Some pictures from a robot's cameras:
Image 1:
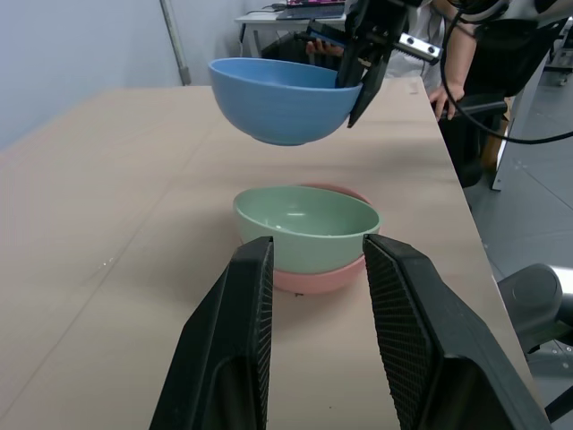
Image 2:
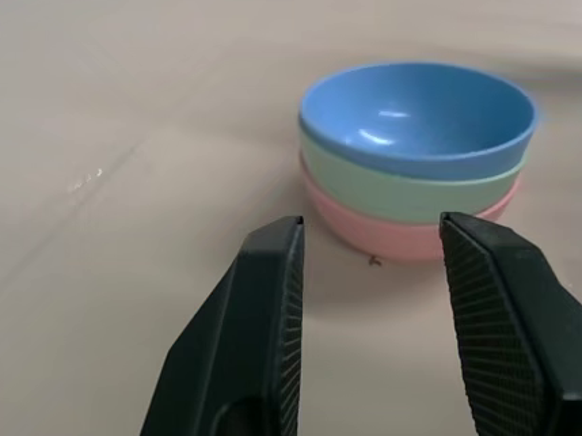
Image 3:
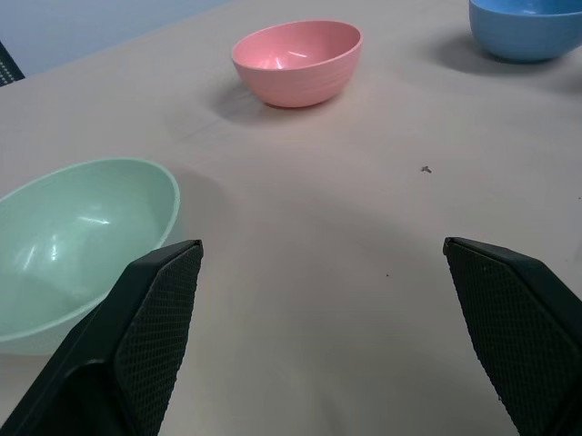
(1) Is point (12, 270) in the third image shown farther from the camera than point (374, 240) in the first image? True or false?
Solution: true
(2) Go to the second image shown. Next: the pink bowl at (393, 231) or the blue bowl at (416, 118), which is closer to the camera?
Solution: the pink bowl
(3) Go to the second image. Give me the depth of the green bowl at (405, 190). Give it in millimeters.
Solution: 260 mm
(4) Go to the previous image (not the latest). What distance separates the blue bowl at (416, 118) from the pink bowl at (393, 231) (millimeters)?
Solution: 104 mm
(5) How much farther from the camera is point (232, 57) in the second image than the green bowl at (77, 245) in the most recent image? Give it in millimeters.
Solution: 279 mm
